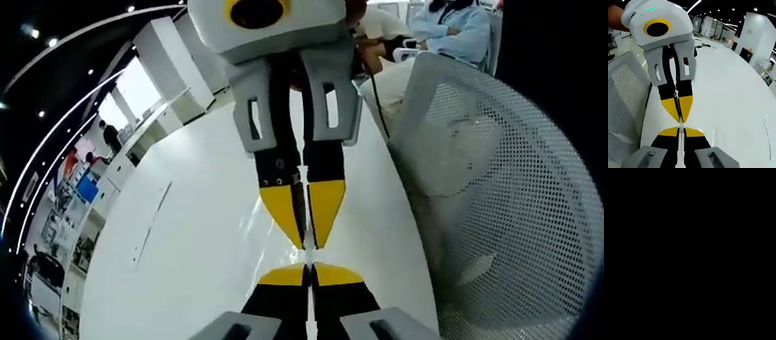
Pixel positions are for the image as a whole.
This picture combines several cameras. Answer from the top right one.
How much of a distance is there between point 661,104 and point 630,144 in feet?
0.543

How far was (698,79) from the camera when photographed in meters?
0.400

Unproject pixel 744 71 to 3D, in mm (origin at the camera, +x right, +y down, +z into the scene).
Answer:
(542, -126, 705)

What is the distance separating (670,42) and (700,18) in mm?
6082

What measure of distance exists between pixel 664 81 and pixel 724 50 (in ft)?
4.020

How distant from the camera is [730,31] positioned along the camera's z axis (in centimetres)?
441.8

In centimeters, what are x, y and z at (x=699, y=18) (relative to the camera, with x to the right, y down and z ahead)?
(65.8, -440.9, 424.8)

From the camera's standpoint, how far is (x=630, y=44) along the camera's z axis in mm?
2495

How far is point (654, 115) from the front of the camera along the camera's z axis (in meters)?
0.215

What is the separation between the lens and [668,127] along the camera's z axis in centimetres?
20.1

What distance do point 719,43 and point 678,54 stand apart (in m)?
1.673

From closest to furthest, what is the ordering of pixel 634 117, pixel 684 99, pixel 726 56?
pixel 684 99, pixel 634 117, pixel 726 56

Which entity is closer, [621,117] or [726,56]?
[621,117]

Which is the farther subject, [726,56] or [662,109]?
[726,56]

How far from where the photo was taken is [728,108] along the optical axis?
310 millimetres

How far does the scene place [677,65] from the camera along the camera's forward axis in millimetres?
127

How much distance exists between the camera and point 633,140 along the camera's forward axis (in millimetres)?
139
